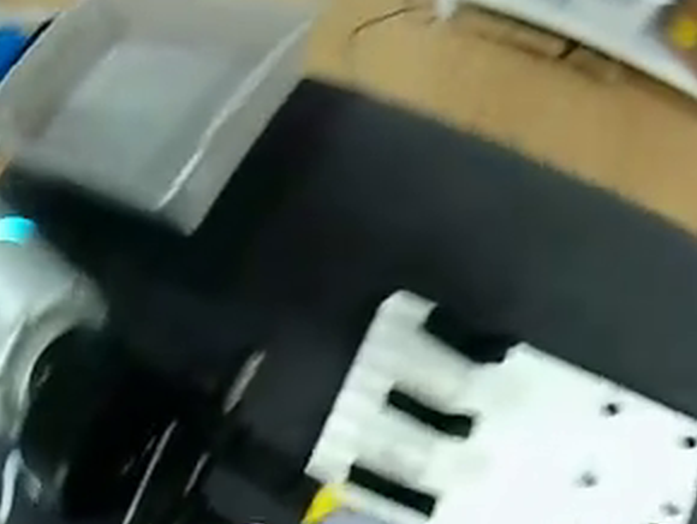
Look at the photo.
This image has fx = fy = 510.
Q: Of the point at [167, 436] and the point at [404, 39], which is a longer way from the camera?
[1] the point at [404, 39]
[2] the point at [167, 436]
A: 1
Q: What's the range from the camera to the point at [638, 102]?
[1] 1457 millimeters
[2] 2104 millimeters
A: 1
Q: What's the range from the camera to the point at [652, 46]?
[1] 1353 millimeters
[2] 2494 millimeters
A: 1
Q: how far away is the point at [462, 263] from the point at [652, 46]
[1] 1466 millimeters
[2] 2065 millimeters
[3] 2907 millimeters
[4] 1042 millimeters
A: 1
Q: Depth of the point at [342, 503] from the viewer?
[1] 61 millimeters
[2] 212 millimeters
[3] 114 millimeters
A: 2
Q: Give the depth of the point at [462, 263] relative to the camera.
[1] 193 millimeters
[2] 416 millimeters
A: 2
